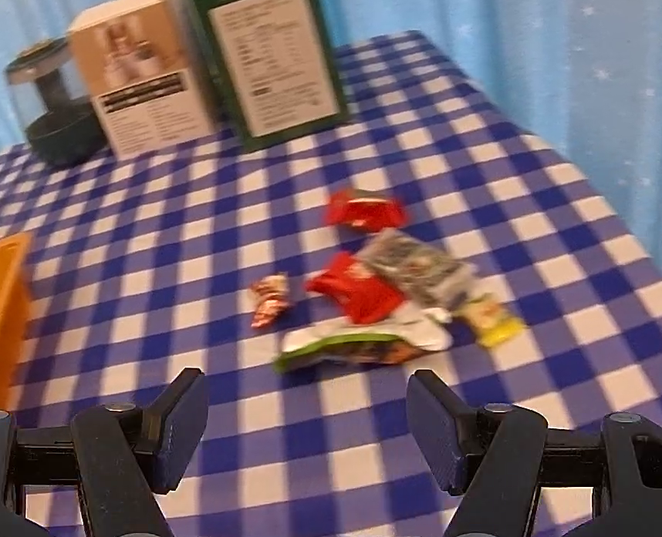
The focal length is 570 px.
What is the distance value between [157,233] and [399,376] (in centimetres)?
29.8

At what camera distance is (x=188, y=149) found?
675 mm

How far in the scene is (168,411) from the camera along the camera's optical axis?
0.10 meters

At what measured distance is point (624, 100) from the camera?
0.85 metres

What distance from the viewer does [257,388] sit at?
0.39 meters

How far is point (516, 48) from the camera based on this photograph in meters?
0.86

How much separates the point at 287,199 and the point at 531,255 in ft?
0.77

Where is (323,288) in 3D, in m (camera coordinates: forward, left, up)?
(0.419, 0.005, -0.014)

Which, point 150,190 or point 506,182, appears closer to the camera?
point 506,182

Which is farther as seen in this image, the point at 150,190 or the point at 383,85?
the point at 383,85

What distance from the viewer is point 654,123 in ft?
2.81

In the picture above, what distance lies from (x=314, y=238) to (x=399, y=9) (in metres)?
0.50

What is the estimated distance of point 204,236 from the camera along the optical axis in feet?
1.73

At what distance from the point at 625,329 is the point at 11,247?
51.5 centimetres

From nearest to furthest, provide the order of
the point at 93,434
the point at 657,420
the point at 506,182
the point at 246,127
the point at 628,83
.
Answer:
the point at 93,434 → the point at 657,420 → the point at 506,182 → the point at 246,127 → the point at 628,83

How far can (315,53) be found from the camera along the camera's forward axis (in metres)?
0.57

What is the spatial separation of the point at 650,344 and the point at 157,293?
0.39m

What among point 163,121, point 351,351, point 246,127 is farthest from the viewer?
point 163,121

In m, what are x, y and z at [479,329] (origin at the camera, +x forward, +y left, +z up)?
(0.370, -0.097, -0.040)

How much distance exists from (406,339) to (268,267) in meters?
0.16

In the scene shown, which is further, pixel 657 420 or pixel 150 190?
pixel 150 190

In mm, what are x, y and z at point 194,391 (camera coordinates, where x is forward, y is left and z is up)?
(118, 29, -26)

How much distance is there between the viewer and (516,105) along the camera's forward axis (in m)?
0.93
